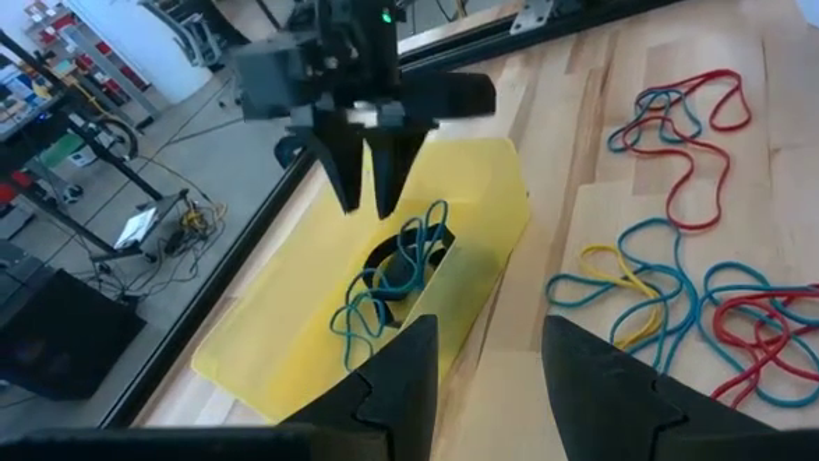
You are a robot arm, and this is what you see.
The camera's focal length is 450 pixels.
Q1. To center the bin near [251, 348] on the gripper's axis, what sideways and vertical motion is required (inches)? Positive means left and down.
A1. +7.1, +6.0

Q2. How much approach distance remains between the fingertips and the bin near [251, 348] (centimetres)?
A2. 23.9

